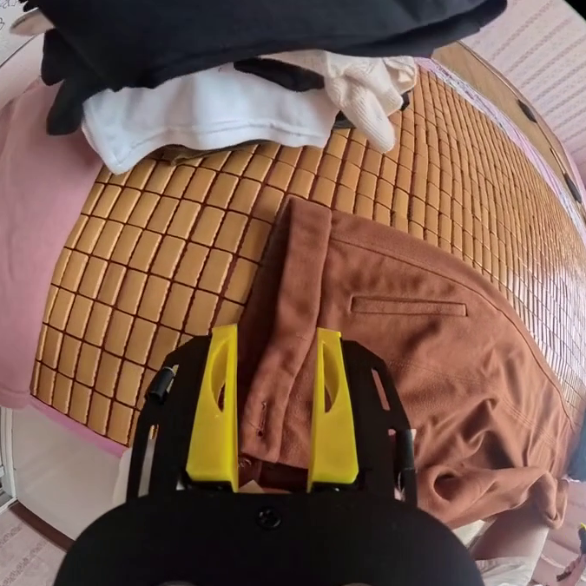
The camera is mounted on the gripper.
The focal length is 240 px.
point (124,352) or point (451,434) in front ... Point (124,352).
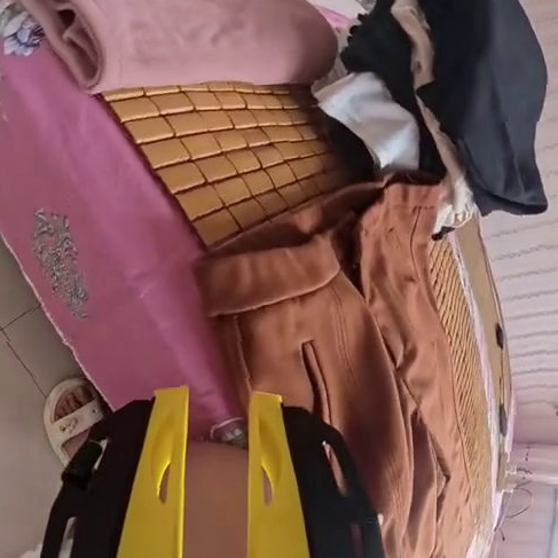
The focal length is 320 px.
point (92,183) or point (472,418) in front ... Point (92,183).
